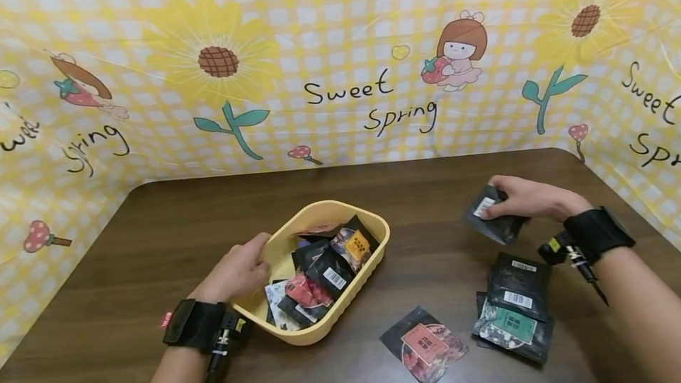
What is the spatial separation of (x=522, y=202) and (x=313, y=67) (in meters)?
0.394

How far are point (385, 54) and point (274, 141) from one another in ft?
0.945

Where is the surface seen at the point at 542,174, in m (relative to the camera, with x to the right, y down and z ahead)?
(0.428, -0.040, 0.701)

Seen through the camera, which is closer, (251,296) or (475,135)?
(251,296)

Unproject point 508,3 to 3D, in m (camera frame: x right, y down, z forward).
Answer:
(0.272, -0.338, 0.525)

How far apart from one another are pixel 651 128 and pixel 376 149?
493mm

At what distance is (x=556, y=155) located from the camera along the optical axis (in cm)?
77.2

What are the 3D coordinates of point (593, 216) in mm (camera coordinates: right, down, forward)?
(287, 32, 373)

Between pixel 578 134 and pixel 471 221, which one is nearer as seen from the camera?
pixel 471 221

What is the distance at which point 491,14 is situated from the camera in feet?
1.790

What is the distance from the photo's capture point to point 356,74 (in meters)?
0.596

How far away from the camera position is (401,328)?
477mm

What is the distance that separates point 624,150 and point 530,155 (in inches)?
8.13

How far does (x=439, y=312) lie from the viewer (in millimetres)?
489

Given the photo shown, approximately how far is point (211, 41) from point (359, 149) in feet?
1.237

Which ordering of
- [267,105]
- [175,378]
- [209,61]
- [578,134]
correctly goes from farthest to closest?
[578,134] > [267,105] > [209,61] > [175,378]

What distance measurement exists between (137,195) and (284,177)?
1.034 feet

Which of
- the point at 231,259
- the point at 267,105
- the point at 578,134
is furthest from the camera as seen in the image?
the point at 578,134

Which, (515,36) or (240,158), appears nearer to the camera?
(515,36)

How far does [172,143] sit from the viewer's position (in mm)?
674

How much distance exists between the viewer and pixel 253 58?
538mm

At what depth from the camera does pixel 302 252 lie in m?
0.515

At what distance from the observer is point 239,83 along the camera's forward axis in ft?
1.897
